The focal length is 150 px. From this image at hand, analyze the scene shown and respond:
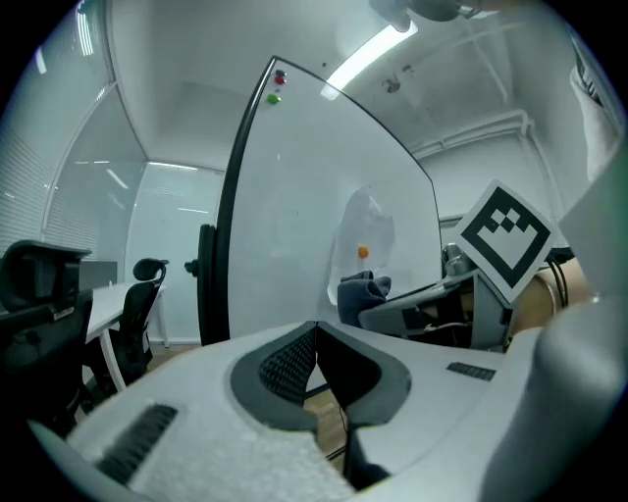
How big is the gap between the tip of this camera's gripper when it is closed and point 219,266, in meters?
0.16

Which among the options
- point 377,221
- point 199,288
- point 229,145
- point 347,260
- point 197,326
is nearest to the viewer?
point 199,288

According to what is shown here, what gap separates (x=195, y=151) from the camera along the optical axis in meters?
1.49

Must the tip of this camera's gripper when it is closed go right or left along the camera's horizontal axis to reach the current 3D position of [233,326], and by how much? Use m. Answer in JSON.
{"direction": "left", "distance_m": 0.127}

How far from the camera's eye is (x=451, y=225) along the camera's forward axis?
5.850 ft

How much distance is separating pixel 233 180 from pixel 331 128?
0.30 meters

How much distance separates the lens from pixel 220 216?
0.607ft

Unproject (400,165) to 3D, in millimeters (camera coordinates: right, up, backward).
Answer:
(380, 387, -549)

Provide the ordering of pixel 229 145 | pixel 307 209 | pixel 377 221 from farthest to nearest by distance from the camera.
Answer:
pixel 229 145 → pixel 377 221 → pixel 307 209

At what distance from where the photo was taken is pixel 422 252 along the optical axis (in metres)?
0.60

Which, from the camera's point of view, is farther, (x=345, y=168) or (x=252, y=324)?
(x=345, y=168)

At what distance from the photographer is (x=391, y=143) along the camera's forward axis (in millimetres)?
526

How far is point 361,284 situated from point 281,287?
0.433ft

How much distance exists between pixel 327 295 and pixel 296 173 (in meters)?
0.24

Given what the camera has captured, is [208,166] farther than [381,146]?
Yes

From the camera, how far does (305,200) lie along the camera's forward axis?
0.27 meters

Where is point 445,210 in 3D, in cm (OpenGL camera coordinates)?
(197.4, 62.9, -176.5)

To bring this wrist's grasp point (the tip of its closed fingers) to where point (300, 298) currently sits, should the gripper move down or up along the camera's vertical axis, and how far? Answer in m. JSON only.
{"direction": "down", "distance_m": 0.028}

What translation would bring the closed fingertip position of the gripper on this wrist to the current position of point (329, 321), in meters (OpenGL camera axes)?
(0.020, -0.085, -0.168)

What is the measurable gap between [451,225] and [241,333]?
277.4 cm

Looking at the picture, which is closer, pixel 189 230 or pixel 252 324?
pixel 252 324

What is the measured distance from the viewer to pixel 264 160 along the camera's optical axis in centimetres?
22.7

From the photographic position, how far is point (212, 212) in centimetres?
167.2

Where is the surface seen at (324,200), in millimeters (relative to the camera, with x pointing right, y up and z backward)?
(18, 105, -292)

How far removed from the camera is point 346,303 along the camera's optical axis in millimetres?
166

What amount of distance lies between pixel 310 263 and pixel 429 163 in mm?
2907

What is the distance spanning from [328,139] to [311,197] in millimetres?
183
